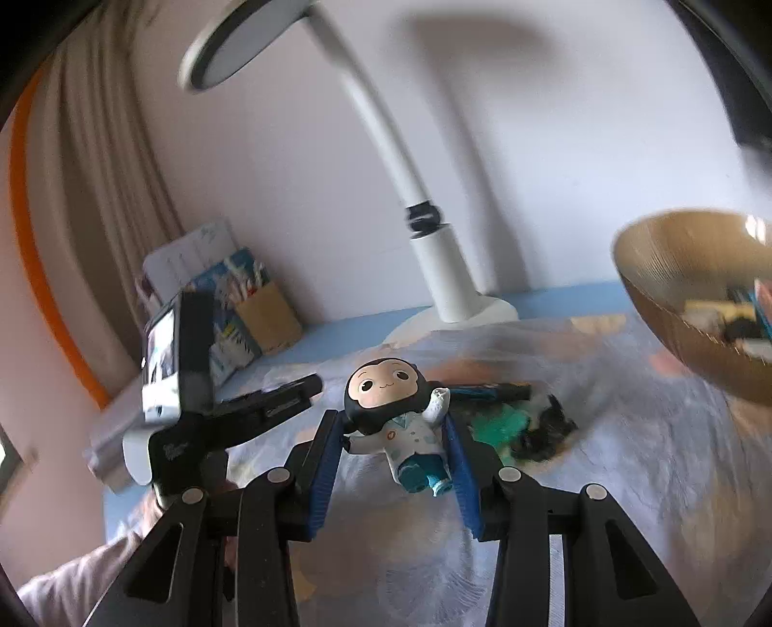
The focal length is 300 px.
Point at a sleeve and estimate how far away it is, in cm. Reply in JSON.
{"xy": [435, 412], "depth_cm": 10.9}
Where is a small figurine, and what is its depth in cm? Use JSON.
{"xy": [392, 405], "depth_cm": 11.0}
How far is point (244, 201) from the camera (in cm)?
52.1
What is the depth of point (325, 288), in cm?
53.8
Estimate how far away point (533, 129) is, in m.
0.239
